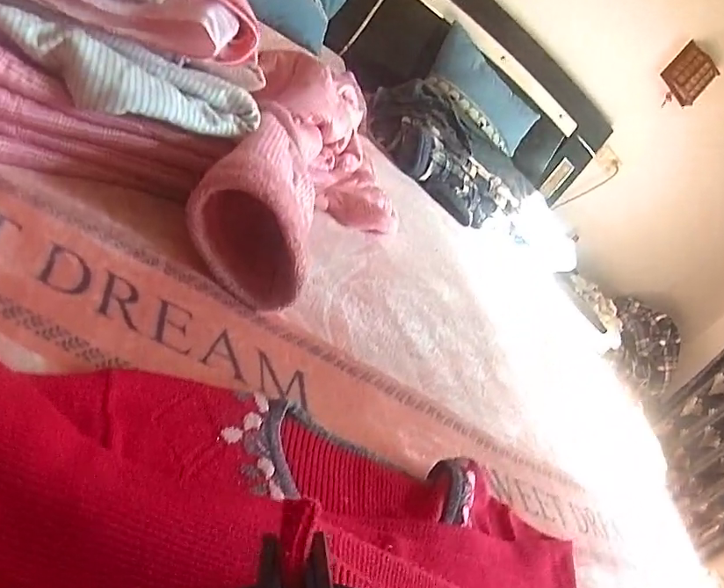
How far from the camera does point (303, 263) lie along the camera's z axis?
39.9cm

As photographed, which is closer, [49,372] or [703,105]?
[49,372]

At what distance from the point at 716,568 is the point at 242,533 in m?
2.76

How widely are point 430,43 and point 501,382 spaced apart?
1263 mm

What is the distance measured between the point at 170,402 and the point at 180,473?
44 millimetres

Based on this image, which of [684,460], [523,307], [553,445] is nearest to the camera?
[553,445]

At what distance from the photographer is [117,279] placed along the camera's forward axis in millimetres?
331

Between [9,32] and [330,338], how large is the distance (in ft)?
1.16

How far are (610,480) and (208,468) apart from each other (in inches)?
27.74

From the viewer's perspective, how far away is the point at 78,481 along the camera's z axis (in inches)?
7.47

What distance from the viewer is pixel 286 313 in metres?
0.44

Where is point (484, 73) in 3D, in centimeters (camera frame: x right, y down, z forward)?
(39.3, -70.2, 157.1)

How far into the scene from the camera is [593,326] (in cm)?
192.4

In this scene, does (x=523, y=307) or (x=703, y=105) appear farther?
(x=703, y=105)

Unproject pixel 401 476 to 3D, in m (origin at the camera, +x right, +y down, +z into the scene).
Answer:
(0.030, 0.129, 0.369)

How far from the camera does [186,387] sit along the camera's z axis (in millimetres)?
296

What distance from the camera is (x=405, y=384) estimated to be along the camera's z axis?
495 mm

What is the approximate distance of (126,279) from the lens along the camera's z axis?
1.104 feet

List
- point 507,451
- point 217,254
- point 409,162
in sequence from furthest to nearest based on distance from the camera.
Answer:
point 409,162, point 507,451, point 217,254

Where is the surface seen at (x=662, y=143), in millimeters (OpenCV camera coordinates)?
(1263, -689, 1972)

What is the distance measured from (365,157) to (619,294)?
1882 millimetres

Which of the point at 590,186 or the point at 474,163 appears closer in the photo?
the point at 474,163

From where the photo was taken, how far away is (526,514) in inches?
18.92
